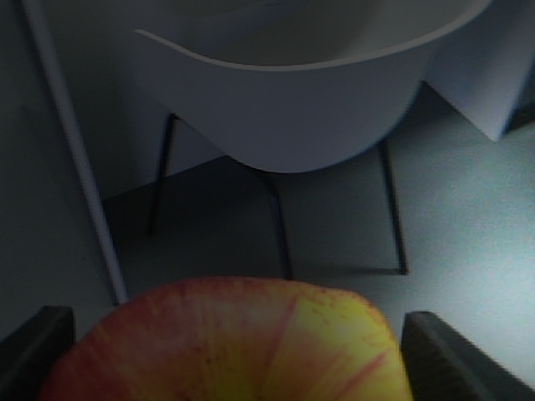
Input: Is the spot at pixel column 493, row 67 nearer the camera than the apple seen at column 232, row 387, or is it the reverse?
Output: The apple seen at column 232, row 387, it seems.
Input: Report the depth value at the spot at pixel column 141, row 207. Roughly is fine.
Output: Looks like 1.6 metres.
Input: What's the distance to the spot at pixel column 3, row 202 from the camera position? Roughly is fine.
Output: It's about 1.6 metres away.
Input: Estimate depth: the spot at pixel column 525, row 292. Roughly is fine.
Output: 1.5 metres, roughly.
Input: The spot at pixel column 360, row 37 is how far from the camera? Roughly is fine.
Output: It's 1.3 metres away.
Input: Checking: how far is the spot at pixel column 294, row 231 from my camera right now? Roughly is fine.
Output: I'd estimate 1.6 metres.
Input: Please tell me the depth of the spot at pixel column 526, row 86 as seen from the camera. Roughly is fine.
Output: That's 1.7 metres.
